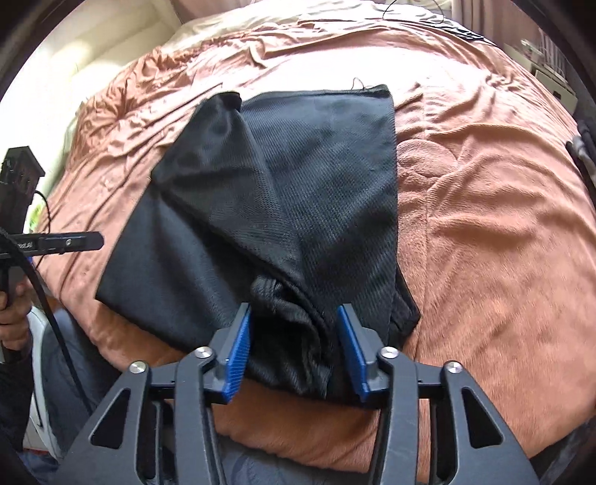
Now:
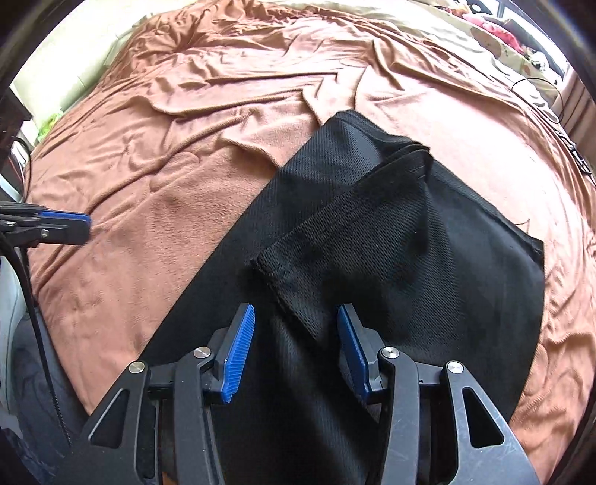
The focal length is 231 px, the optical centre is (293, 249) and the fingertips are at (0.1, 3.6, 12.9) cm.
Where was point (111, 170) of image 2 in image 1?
[97, 200]
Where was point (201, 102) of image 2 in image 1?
[141, 139]
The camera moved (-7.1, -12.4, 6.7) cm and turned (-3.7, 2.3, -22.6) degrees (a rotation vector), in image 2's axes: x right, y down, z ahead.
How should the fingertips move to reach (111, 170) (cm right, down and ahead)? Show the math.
In image 1: (97, 200)
Lens distortion: too large to triangulate
Depth ≈ 15.7 cm
Right of the camera ≈ -17.3 cm
Down from the camera ≈ -7.4 cm
From the fingertips = (right, down, depth) − fingertips = (-17.3, -7.4, 15.7) − (0.1, 3.6, 12.9) = (-17.4, -11.0, 2.8) cm
Is that point where the fingertips would close? no
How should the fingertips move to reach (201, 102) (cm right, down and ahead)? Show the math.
In image 1: (141, 139)
Lens distortion: too large to triangulate
Depth ≈ 19.5 cm
Right of the camera ≈ -9.9 cm
Down from the camera ≈ -15.7 cm
From the fingertips = (right, down, depth) − fingertips = (-9.9, -15.7, 19.5) − (0.1, 3.6, 12.9) = (-10.0, -19.3, 6.6) cm
Is that point where the fingertips would close? no
